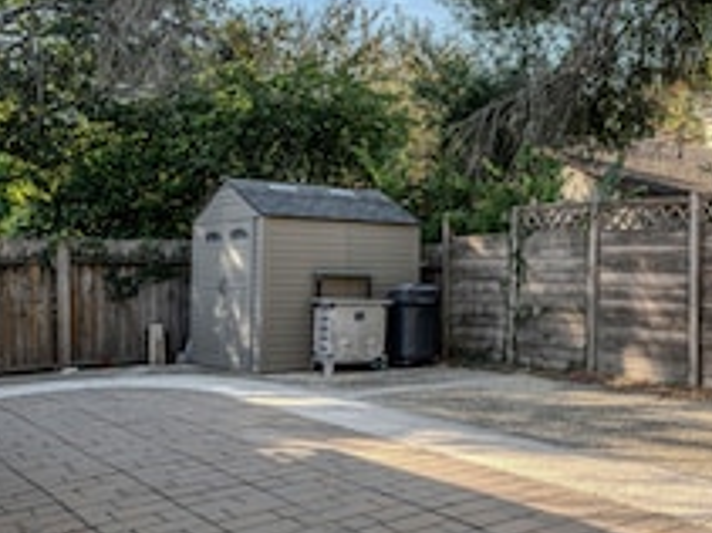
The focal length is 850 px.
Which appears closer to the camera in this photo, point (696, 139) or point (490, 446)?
point (490, 446)

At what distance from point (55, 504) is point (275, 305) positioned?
5.40m

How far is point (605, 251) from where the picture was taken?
853 cm

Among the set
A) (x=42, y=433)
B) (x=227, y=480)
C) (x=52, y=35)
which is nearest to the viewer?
(x=227, y=480)

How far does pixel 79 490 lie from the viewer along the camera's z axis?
5.27 meters

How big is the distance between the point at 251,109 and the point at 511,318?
17.8 ft

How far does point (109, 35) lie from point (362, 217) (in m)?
3.89

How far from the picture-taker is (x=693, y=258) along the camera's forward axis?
7.48 metres

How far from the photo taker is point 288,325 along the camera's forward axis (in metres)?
10.4

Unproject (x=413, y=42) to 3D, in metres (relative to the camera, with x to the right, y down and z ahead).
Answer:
(1.18, -4.06, 15.76)

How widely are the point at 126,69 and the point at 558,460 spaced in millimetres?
8608

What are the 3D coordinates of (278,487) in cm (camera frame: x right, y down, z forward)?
(-34, 120, 501)

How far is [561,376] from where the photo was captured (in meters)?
9.02

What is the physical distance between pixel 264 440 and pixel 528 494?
7.60 feet

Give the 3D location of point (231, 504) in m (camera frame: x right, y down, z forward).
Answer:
(-0.54, 1.20, 4.76)

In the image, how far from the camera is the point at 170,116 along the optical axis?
533 inches

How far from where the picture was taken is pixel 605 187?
35.8 feet

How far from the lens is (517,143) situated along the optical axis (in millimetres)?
11882

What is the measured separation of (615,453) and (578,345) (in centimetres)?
370

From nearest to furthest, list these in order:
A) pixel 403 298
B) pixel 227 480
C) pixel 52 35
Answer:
pixel 227 480, pixel 403 298, pixel 52 35

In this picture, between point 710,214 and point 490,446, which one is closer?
point 490,446

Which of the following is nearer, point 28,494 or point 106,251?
point 28,494

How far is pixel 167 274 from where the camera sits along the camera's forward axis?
38.8 ft
